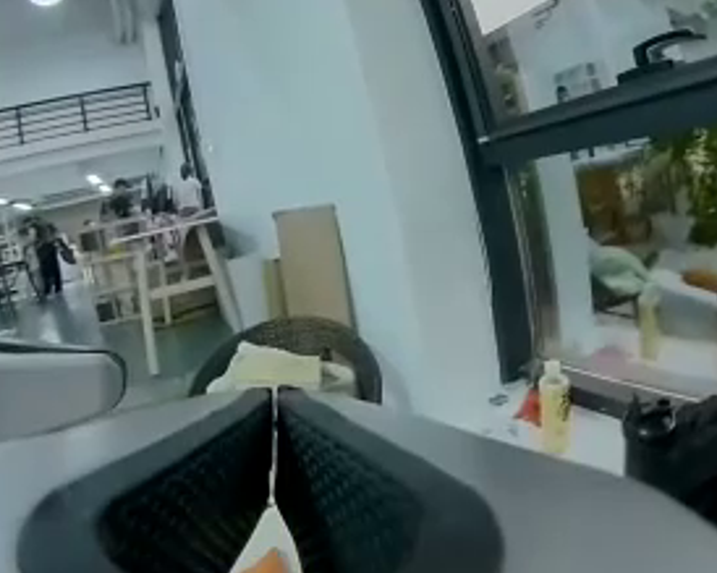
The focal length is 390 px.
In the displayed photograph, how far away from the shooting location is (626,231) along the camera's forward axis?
85.9 centimetres

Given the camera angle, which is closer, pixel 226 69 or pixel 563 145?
pixel 563 145

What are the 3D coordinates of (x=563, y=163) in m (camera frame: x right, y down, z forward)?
(0.518, -0.280, 0.924)

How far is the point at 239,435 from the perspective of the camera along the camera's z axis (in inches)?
3.87

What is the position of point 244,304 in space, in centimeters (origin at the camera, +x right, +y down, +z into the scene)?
(-59.0, 11.0, 204.2)

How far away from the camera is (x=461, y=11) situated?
2.862 feet

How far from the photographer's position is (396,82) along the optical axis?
2.888 ft

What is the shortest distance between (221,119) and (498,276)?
191.8 cm

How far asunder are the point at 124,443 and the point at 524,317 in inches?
47.04

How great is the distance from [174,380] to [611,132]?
6.560ft

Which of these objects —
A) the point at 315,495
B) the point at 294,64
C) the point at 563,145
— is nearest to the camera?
the point at 315,495

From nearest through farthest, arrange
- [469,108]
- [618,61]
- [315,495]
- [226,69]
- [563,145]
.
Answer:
[315,495]
[618,61]
[563,145]
[469,108]
[226,69]

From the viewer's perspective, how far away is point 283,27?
109.6 cm

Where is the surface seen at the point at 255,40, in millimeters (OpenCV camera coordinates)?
(-391, -984, 1344)

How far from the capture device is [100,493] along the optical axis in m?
0.057

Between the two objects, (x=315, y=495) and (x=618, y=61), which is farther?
(x=618, y=61)

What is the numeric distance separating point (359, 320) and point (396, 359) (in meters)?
0.205

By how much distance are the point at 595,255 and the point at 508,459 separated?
1.038 m

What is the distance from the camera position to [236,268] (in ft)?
6.536

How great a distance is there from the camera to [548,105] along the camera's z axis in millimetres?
830

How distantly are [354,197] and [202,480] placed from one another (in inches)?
40.56

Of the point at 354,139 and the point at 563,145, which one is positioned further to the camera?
the point at 354,139

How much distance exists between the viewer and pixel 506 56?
0.864 metres
